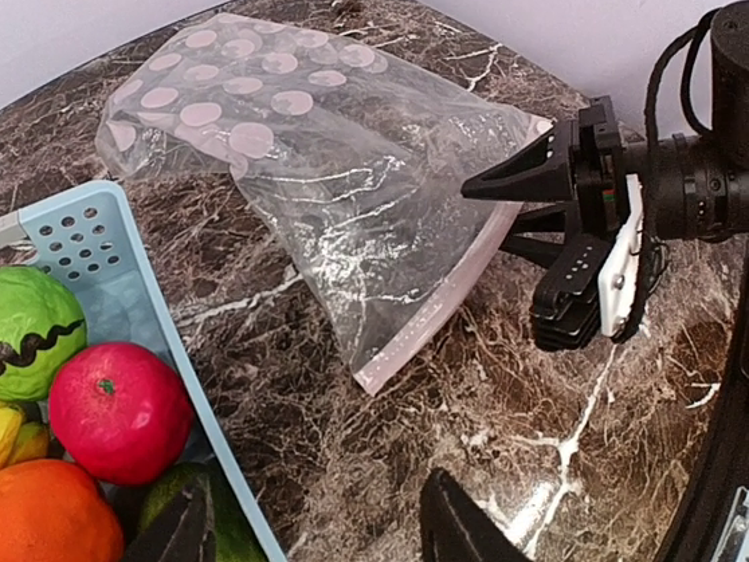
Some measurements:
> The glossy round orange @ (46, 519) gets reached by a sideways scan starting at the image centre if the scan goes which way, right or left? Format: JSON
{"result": "left"}
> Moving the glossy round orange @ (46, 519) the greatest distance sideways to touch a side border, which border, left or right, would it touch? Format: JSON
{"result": "right"}
